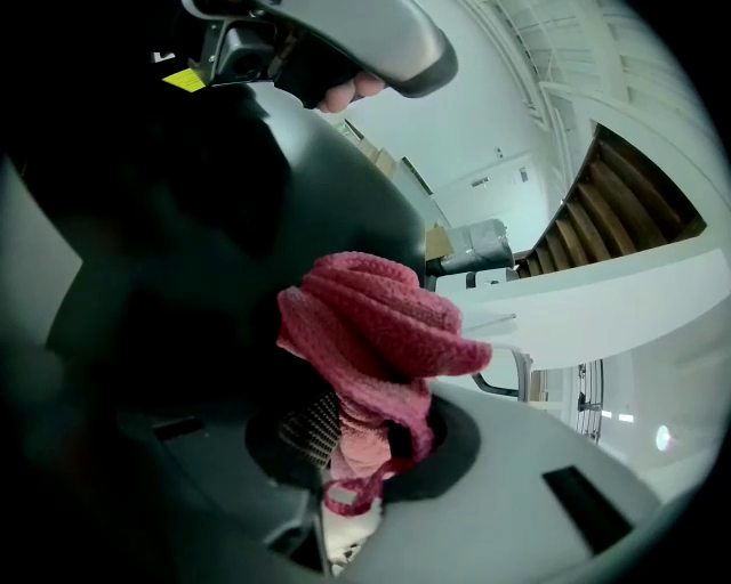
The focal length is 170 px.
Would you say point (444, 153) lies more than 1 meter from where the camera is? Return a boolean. true
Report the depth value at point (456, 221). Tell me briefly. It's about 3.51 meters away.
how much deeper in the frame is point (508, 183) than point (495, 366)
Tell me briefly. Point (508, 183) is 1.48 meters farther back.
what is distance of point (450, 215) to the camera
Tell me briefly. Looks like 3.41 meters.
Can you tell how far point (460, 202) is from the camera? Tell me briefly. Looks like 3.07 meters.
